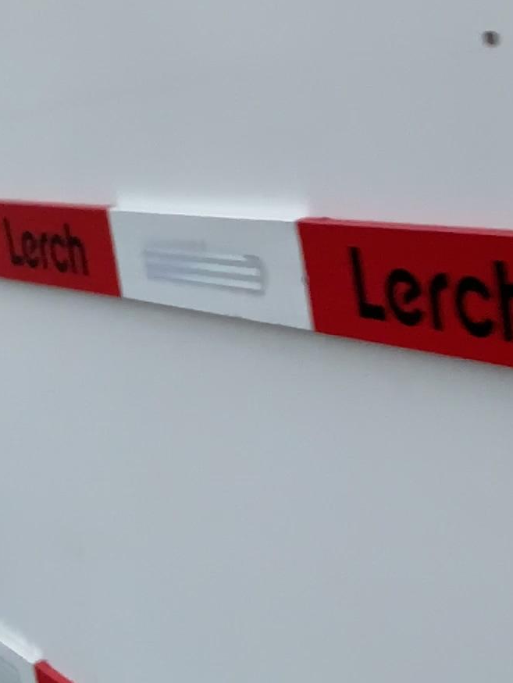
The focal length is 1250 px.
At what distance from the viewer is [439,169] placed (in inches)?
53.3

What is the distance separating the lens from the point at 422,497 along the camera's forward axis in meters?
1.54

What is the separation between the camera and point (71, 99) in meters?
2.02

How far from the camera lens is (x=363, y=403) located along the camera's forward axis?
159 cm

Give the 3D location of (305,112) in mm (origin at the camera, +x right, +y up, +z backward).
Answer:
(60, 282, -1521)

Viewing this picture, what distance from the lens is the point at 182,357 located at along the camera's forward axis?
6.36ft

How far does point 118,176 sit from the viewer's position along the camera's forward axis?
1.96 meters

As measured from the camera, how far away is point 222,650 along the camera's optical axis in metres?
2.08

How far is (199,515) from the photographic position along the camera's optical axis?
2.03 meters

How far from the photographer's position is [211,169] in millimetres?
1735
